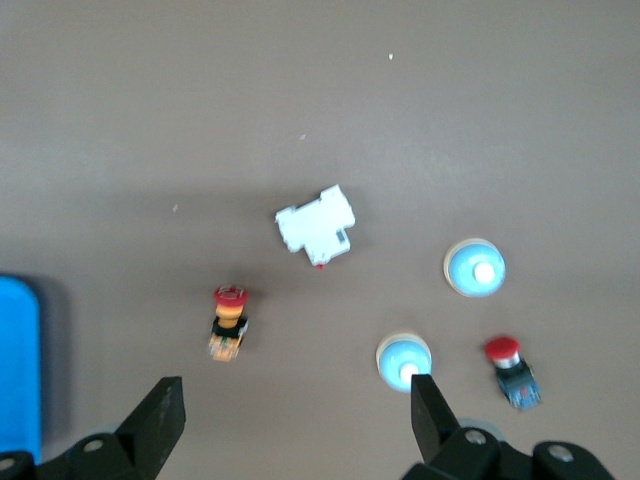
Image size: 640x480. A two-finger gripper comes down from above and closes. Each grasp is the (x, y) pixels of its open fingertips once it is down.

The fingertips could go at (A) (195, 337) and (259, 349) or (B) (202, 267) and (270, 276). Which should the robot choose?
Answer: A

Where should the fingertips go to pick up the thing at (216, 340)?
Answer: [[208, 316], [257, 324]]

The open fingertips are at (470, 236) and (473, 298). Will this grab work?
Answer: Yes

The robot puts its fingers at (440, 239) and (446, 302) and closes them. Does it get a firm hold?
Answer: No

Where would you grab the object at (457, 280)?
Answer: [[453, 297], [493, 236]]

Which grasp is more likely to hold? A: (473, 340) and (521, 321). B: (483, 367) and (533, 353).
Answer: B

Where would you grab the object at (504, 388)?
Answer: [[486, 377], [533, 357]]

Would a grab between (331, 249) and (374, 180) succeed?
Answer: No

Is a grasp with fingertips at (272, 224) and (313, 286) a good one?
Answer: No

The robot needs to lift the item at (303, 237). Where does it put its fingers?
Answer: [[288, 199], [346, 253]]

